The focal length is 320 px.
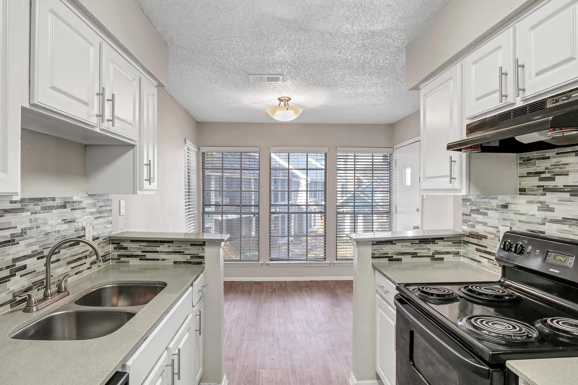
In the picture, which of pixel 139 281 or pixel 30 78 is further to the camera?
pixel 139 281

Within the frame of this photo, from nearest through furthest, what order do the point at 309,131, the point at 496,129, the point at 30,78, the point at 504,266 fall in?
the point at 30,78 < the point at 496,129 < the point at 504,266 < the point at 309,131

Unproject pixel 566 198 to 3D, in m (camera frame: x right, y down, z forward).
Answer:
(1.34, 0.03, 1.56)

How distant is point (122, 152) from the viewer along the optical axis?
1.88 metres

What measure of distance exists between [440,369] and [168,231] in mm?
2888

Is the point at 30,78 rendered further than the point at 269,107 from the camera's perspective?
No

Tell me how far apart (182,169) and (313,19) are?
103 inches

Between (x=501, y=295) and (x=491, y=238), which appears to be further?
(x=491, y=238)

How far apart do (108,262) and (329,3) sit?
2.14m

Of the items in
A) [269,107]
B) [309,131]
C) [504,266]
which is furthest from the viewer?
[309,131]

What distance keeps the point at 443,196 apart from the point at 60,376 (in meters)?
3.68

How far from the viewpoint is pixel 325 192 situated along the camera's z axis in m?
5.02

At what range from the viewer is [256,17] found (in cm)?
199

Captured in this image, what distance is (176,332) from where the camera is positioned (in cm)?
163

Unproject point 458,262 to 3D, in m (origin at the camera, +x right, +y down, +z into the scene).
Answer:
(1.21, 0.50, 2.31)

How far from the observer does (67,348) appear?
106 centimetres

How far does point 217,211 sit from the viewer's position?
16.3ft

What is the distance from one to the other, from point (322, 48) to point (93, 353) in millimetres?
2268

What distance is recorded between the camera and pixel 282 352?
2.78m

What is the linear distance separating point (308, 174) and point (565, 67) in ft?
12.9

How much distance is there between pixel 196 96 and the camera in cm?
362

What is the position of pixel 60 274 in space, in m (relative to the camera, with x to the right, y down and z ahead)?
(-1.20, 0.43, 1.70)

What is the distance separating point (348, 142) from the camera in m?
5.04
